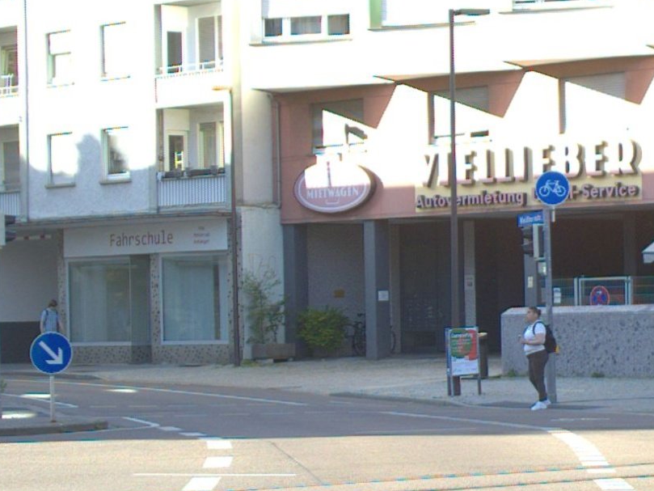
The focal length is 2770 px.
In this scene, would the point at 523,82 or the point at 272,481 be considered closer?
the point at 272,481

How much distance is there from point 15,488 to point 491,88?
45.3 m

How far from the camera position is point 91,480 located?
79.3 feet

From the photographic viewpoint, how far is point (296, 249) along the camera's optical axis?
237 ft

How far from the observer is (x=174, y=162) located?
74675mm

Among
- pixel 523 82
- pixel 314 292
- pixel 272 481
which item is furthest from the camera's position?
pixel 314 292

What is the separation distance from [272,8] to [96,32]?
702cm

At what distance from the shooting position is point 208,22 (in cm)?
7499

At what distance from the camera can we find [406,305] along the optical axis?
230 ft

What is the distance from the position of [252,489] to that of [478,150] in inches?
1787

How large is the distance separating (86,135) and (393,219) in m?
9.38

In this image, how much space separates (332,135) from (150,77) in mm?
6345

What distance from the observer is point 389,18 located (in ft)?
228

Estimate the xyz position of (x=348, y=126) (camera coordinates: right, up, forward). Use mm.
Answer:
(574, 3038, 71383)

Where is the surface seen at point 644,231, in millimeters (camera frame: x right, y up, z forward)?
(8714, 382, 75769)

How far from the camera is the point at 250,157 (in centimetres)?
7426

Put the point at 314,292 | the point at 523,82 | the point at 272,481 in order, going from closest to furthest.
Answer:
the point at 272,481 < the point at 523,82 < the point at 314,292

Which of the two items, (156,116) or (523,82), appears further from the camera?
(156,116)

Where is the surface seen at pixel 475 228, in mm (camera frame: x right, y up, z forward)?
(3944, 440, 73367)

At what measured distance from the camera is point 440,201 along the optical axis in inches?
2697

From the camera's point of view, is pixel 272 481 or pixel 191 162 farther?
pixel 191 162

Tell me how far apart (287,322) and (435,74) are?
25.6 feet

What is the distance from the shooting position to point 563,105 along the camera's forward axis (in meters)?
65.5
